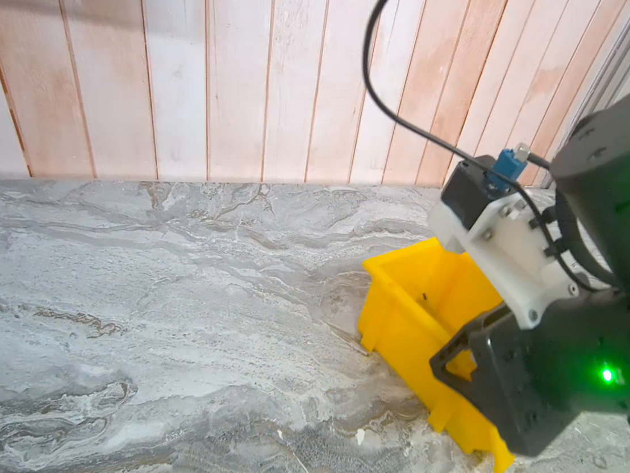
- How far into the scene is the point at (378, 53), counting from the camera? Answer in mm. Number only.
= 570
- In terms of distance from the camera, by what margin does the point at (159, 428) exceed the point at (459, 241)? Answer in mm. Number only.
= 45
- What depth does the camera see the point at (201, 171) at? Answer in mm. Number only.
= 578
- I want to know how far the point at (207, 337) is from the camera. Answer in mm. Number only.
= 338
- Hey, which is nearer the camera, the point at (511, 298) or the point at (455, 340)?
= point at (511, 298)
